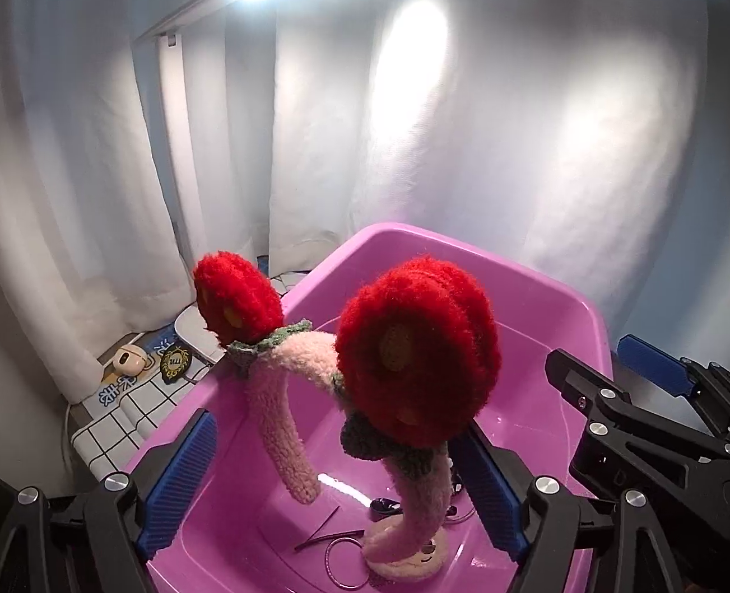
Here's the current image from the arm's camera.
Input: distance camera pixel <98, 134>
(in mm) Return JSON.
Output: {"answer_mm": 242}
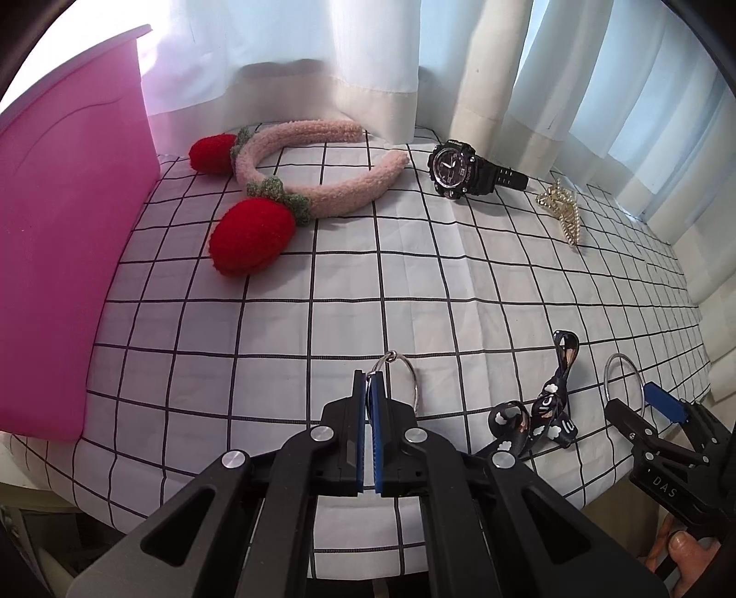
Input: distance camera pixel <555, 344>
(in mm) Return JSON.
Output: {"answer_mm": 151}
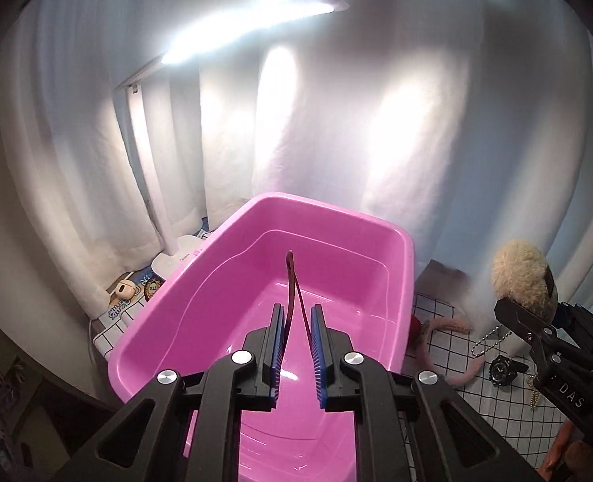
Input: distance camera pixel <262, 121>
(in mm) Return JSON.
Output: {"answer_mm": 308}
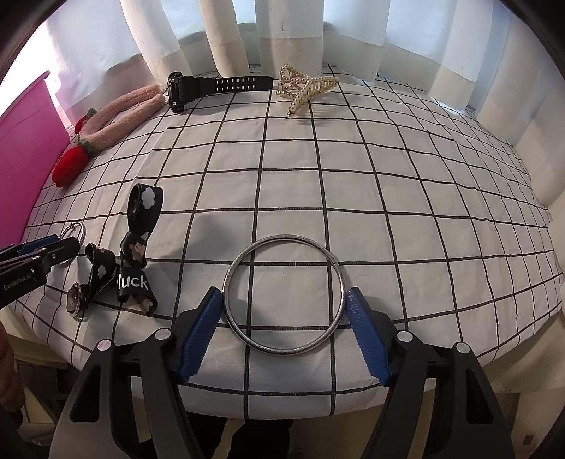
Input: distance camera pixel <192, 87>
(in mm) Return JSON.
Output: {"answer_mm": 183}
